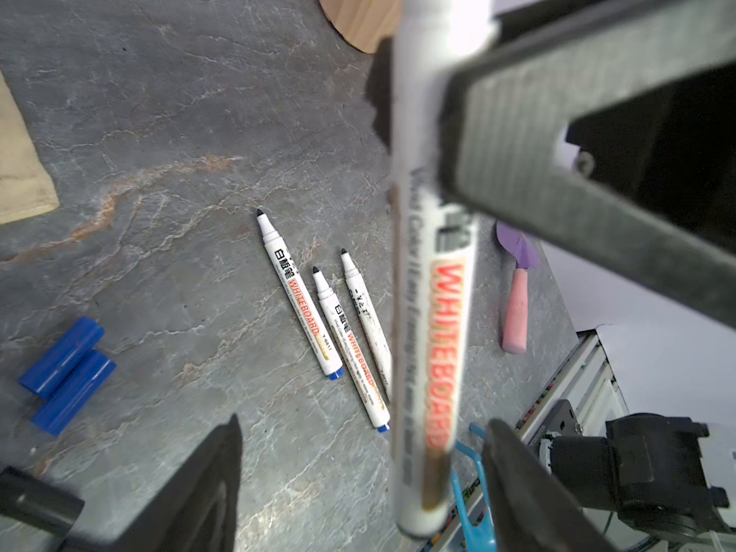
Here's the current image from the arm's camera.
If only the gripper can be moved, which way, left or right, should it go in the camera image to line up with the blue pen cap at (x=51, y=369)?
(a) right (b) left

b

To correct an aim that landed on the white pen at (x=289, y=275) when the blue pen cap at (x=51, y=369) was the target, which way in the image should it move, left or right?
(a) left (b) right

a

If I slice the image with a vertical cut through the gripper, which piece, right or left, would contain the white pen at (x=289, y=275)?
(a) left (b) right

a

